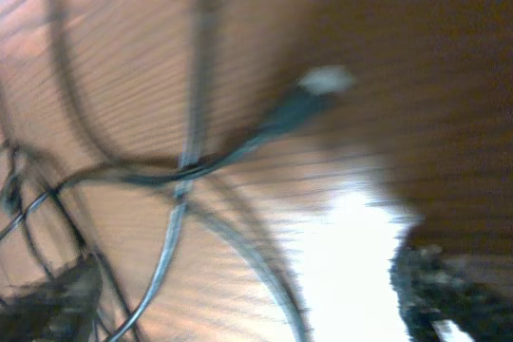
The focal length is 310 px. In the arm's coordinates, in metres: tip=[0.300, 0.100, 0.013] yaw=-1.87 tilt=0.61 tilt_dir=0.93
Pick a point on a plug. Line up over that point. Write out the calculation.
Plug: at (326, 81)
Where the gripper would land: (278, 249)
Offset right in the image ~ 0.016 m
Offset up in the image ~ 0.060 m
Image right, in the arm's axes = (cos(yaw), sin(yaw)) = (cos(-1.87), sin(-1.87)) = (-0.295, -0.956)
Image up, in the arm's axes = (-sin(yaw), cos(yaw)) = (0.956, -0.295)
Move = offset right * image right + offset up * image up = 0.016 * (-0.295, -0.956) + 0.060 * (0.956, -0.295) = (0.053, -0.033) m
New position = tip + move = (0.300, 0.100) + (0.053, -0.033) = (0.353, 0.067) m
Length of the move = sqrt(0.053**2 + (-0.033)**2) = 0.062 m
Lined up before moving (within 0.02 m)? 0.062 >= 0.02, so no
